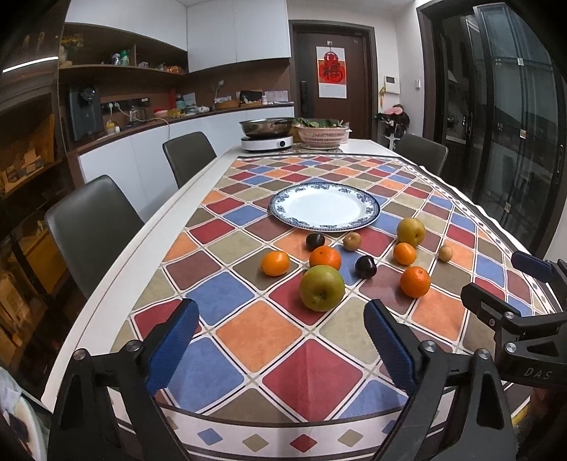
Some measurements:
**Question:** Is the blue-rimmed plate at (372,207) less than 0.29 m out from the lens? (Y/N)
**Answer:** N

**Question:** Say the depth of the yellow pear at (410,231). Round it.
**Answer:** 0.28 m

**Question:** Please report the distance between the lens and the green apple at (321,287). Round it.
**Answer:** 0.21 m

**Question:** Which is the closer of the two, point (294,234) or point (178,210)?
**Answer:** point (294,234)

**Question:** What distance is point (268,379) from the camera at? Round it.
**Answer:** 0.17 m

**Question:** If you measured from the camera, would point (422,187) or point (215,220) be closer?
**Answer:** point (215,220)

**Question:** From where the camera is, is point (423,186) the more distant one compared to point (430,151)? (Y/N)
**Answer:** N

**Question:** Can you measure the yellow pear at (410,231) to the green apple at (321,287)? Round it.
**Answer:** 0.18 m

